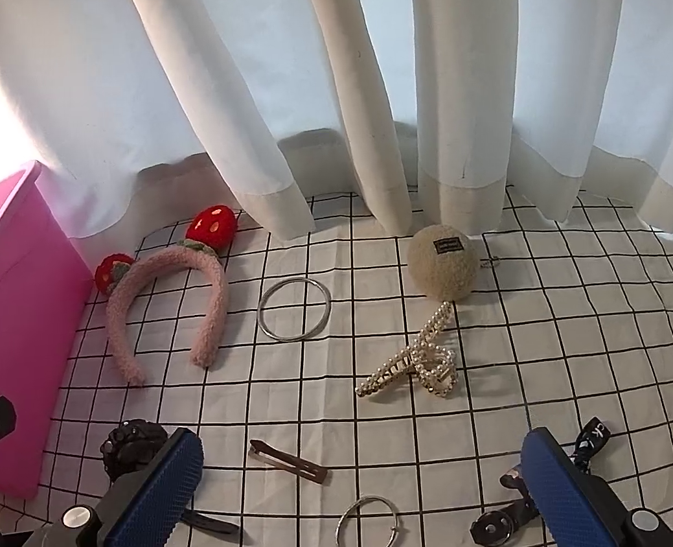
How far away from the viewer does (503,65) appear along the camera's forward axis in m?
0.274

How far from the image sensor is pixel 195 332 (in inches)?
15.40

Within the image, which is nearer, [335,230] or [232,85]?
[232,85]

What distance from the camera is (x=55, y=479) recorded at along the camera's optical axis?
12.02 inches

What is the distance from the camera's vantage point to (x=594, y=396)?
283 mm

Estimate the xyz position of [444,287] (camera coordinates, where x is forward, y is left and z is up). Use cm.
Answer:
(34.8, -9.6, -1.1)

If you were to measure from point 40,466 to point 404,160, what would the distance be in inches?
21.57

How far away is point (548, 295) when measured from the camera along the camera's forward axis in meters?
0.355

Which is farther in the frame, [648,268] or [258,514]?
[648,268]

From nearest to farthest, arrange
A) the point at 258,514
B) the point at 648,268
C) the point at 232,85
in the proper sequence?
the point at 258,514, the point at 232,85, the point at 648,268

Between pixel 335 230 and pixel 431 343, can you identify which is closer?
pixel 431 343

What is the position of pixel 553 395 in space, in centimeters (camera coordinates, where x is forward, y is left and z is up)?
(29.2, -18.5, -9.9)

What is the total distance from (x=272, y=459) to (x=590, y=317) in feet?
1.055

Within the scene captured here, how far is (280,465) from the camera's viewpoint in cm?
28.8

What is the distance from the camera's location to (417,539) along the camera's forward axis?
0.240 meters

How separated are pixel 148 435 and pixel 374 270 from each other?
26.5cm

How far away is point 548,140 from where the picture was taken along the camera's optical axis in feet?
1.179

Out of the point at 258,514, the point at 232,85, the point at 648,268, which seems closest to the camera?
the point at 258,514

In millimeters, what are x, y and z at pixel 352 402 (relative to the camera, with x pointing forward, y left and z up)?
(319, -13, -106)

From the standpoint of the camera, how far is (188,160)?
45.3cm

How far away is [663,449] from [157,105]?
61.6 centimetres

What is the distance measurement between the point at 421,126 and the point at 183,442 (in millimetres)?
333

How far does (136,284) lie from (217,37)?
28.5 centimetres
